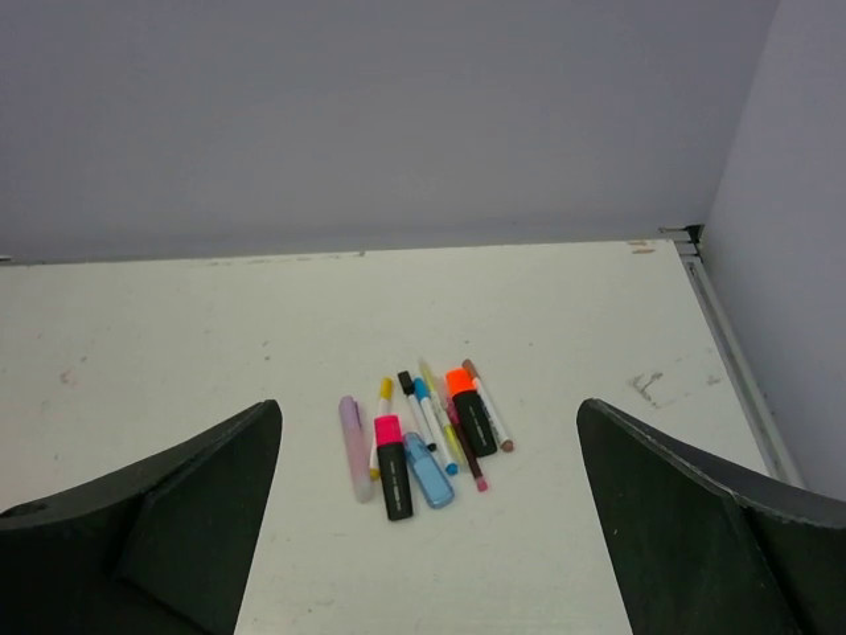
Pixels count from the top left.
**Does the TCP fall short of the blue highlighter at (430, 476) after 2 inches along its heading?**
yep

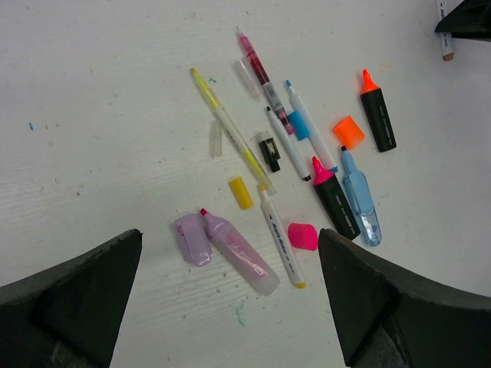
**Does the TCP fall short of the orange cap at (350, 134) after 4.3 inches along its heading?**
yep

